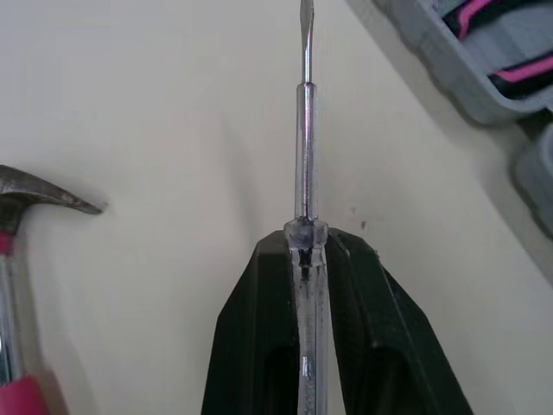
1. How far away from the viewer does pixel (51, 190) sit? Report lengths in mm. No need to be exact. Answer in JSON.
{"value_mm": 128}
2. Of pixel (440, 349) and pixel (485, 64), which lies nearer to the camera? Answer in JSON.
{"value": "pixel (440, 349)"}
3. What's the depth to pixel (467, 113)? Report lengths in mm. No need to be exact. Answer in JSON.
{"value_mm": 151}
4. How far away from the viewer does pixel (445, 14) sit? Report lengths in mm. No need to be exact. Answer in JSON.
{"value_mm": 147}
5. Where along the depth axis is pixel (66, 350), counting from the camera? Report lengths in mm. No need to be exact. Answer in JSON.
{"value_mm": 125}
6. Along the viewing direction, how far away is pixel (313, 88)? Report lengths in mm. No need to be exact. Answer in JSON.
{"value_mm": 110}
